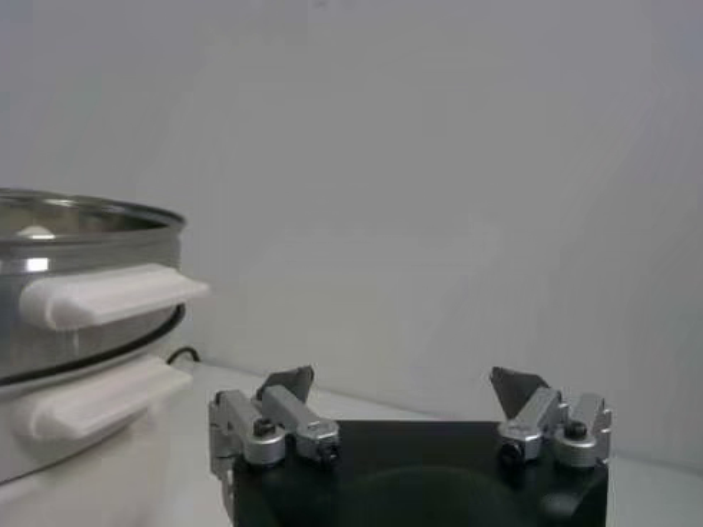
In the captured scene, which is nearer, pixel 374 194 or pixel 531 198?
pixel 531 198

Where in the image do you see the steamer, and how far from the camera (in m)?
[35,288], 0.233 m

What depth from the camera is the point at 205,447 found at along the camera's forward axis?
46.1 cm

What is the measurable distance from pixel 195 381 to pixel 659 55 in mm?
627

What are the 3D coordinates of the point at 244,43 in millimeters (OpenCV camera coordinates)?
(-131, -270, 584)

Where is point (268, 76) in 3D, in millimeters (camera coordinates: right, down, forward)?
(-100, -228, 580)

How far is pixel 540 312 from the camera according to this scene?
50.6cm

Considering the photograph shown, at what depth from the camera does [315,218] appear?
57.9cm

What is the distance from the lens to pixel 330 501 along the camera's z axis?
4.90 inches

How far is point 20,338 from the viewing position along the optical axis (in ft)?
0.776

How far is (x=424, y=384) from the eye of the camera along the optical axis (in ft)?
1.836

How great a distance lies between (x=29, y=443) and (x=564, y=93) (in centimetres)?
51.7

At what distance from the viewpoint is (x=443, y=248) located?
20.91 inches

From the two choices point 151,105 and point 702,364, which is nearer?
point 702,364

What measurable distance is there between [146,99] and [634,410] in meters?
0.707

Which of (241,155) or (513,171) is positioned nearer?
(513,171)

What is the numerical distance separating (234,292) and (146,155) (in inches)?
8.68

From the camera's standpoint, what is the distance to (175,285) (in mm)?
282
